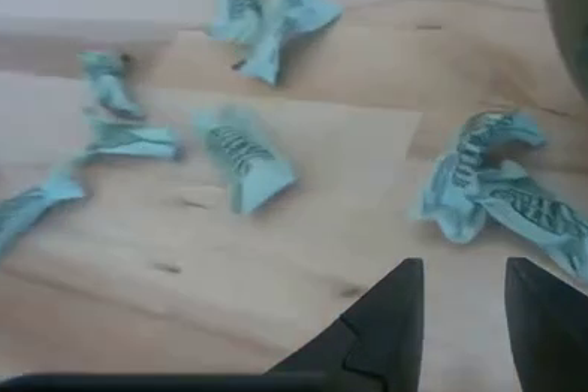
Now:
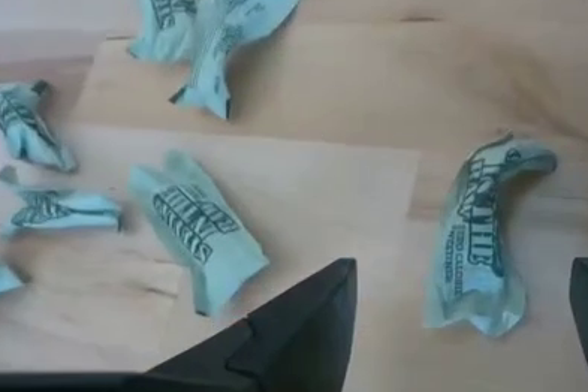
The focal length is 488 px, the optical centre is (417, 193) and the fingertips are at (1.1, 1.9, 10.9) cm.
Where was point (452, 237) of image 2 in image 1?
[445, 162]
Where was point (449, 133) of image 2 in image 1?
[447, 102]
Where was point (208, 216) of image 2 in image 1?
[251, 146]
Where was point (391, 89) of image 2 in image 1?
[406, 71]
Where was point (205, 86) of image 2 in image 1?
[263, 57]
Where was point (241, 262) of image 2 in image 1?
[272, 180]
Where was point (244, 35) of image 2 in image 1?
[298, 26]
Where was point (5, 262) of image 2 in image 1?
[74, 180]
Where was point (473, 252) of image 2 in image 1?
[457, 175]
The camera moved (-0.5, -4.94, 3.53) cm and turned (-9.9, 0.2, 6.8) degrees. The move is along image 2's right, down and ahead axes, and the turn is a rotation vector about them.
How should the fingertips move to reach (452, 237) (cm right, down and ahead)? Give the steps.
Match in image 1: (445, 162)
Lens distortion: small
Corrected for the turn = (445, 162) rotated by (9.9, -0.2, -6.8) degrees = (435, 73)
Parallax in y = 73 - 237 = -164 px
Pixels from centre = 73 - 193 = -120 px
Depth = (focal length * move down - pixels from centre * move ahead) / parallax = (488 * (-4.94) - (-120) * 3.53) / (-164) = (-2410.72 - (-423.6)) / (-164) = -1987.12 / (-164) = 12.1 cm
Right of the camera = (x - centre x) * depth / focal length = (452 - 417) * 12.1 / 488 = 0.9 cm
Down from the camera = (y - centre y) * depth / focal length = (237 - 193) * 12.1 / 488 = 1.1 cm
Offset = (right, down, depth) - fingertips = (0.9, 1.1, 12.1) - (1.1, 1.9, 10.9) = (-0.2, -0.8, 1.2) cm
Would closing now pinch that exact spot? maybe
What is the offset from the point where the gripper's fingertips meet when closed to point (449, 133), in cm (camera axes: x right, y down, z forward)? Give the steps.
Match in image 1: (447, 102)
Lens distortion: small
Corrected for the turn = (447, 102) rotated by (9.9, -0.2, -6.8) degrees = (430, 8)
Parallax in y = 8 - 133 = -125 px
Pixels from centre = 8 - 193 = -185 px
Depth = (focal length * move down - pixels from centre * move ahead) / parallax = (488 * (-4.94) - (-185) * 3.53) / (-125) = (-2410.72 - (-653.05)) / (-125) = -1757.67 / (-125) = 14.1 cm
Right of the camera = (x - centre x) * depth / focal length = (449 - 417) * 14.1 / 488 = 0.9 cm
Down from the camera = (y - centre y) * depth / focal length = (133 - 193) * 14.1 / 488 = -1.7 cm
Offset = (right, down, depth) - fingertips = (0.9, -1.7, 14.1) - (1.1, 1.9, 10.9) = (-0.2, -3.6, 3.2) cm
Would closing now pinch that exact spot? no
